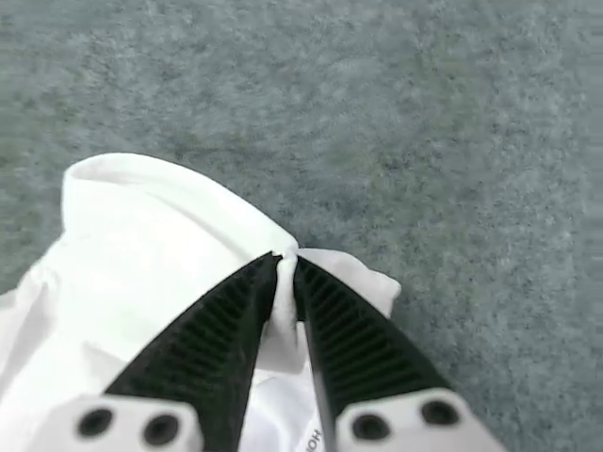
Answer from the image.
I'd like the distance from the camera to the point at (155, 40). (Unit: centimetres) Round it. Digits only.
19
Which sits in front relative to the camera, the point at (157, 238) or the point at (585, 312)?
point at (157, 238)
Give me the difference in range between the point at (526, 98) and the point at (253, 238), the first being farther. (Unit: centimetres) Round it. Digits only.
6
